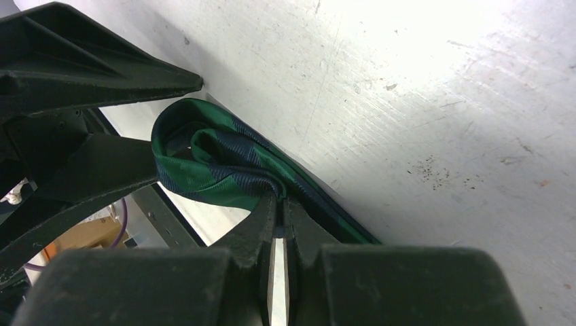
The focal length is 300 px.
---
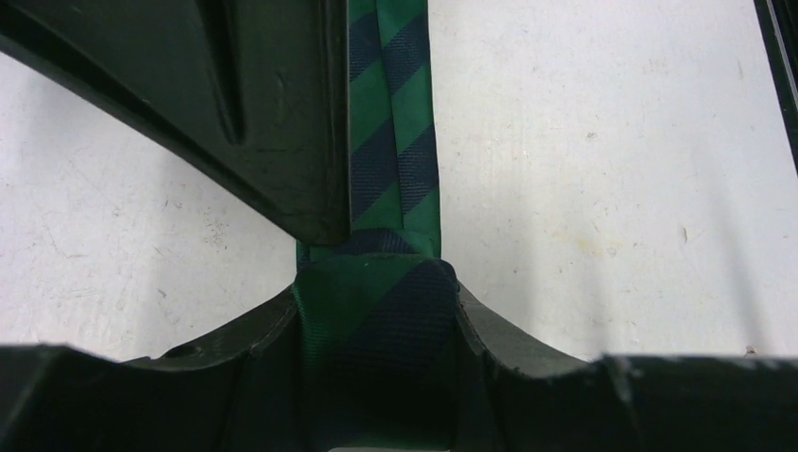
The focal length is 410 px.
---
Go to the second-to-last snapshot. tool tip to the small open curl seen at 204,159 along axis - 1.7 cm.
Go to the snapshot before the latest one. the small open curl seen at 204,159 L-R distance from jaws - Left 3.9 cm.
